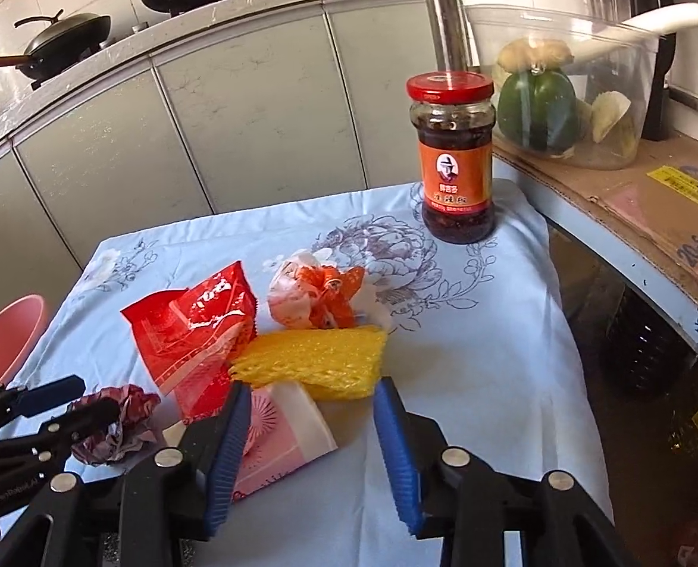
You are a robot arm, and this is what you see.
- camera range to the spot at column 524, row 420 (inches): 7
- the spot at column 252, row 92 depth (from camera) (inches): 28
- farther from lens, the spot at column 35, row 341 or the spot at column 475, row 332: spot at column 35, row 341
- the spot at column 572, row 411 distance from lens (inches): 7
- more distant of the spot at column 599, row 327 / the spot at column 422, row 522: spot at column 599, row 327
